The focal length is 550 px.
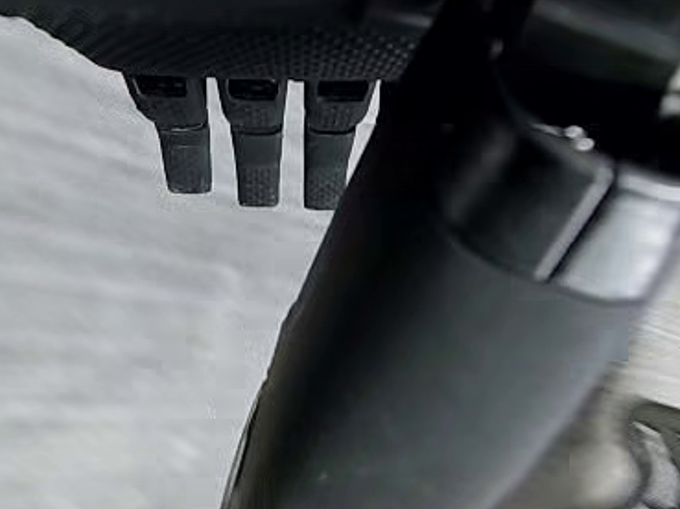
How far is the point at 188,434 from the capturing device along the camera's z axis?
724mm

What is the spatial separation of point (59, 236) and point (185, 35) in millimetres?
590

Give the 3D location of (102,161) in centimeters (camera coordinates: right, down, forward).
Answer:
(-27.2, -10.7, 60.7)

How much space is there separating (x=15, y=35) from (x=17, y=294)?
0.266m

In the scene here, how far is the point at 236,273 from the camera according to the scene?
2.475 feet

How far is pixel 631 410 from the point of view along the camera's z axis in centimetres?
92.9

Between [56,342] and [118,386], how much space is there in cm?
9.7

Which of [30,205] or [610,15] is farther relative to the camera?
[30,205]

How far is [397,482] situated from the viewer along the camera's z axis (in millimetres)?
58

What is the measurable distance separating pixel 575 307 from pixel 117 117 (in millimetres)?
650

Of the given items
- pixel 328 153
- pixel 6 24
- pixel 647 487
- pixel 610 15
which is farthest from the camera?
pixel 647 487

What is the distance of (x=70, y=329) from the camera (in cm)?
60.1

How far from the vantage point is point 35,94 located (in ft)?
1.806

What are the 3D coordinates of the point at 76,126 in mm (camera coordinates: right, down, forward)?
(-291, -142, 582)

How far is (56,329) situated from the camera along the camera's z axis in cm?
58.9

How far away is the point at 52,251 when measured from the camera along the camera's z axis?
0.578 m

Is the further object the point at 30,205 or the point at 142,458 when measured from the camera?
the point at 142,458

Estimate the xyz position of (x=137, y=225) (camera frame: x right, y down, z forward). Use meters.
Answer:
(-0.244, -0.035, 0.643)

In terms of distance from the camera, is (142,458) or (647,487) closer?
(142,458)

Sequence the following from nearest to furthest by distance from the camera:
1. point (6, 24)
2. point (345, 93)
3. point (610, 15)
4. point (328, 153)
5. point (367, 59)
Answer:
point (610, 15) < point (367, 59) < point (345, 93) < point (328, 153) < point (6, 24)

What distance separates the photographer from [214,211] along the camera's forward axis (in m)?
0.718

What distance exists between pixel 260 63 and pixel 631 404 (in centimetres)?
101.7
